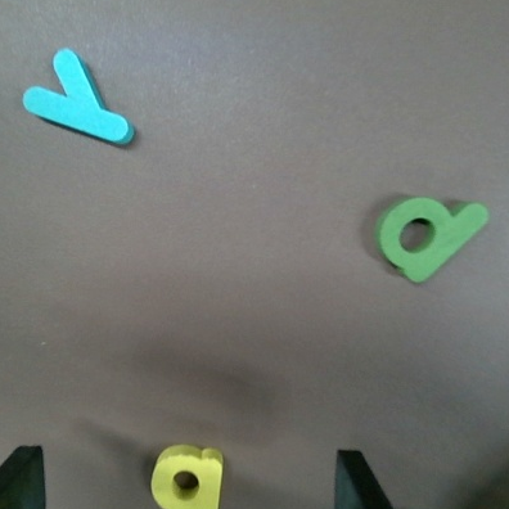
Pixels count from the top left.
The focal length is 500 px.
How much left-right adjustment before the fingers are lined up with the yellow round-bowled letter near column 188, row 481? Answer: Roughly 3 mm to the left for the yellow round-bowled letter near column 188, row 481.
Work out how far left or right the dark green letter near column 428, row 238 is from the claw. Answer: My estimate is 77 mm to the right.
Along the gripper's pointing direction, would the yellow round-bowled letter near column 188, row 481 lie beyond a 50 mm advance? Yes or no? Answer: No
how far do the fingers have to go forward to get to the dark green letter near column 428, row 238 Answer: Approximately 6 mm.
